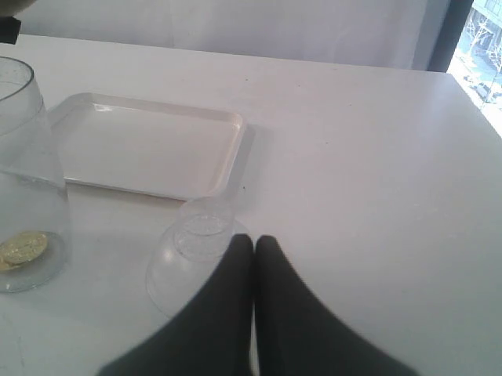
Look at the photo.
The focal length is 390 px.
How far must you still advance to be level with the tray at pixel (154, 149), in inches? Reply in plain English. Moving straight along its axis, the tool tip reaches the level of the tray at pixel (154, 149) after 13.3 in.
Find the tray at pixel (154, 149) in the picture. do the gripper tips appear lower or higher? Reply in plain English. In the picture, the gripper tips appear lower than the tray at pixel (154, 149).
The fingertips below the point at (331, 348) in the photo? No.
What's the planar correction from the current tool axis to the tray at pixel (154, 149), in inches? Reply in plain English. To center the tray at pixel (154, 149) on the tool axis, the gripper moves 4.4 in left and 2.4 in down.
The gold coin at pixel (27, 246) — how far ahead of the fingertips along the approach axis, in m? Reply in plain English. In the pointing direction, the distance still to close between the jaws and the gold coin at pixel (27, 246) is 0.147 m.
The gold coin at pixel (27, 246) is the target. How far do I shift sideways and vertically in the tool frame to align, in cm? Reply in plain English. In the end effector's frame, pointing the fingers straight at the gold coin at pixel (27, 246) calls for a shift of 16.1 cm left and 7.5 cm down.
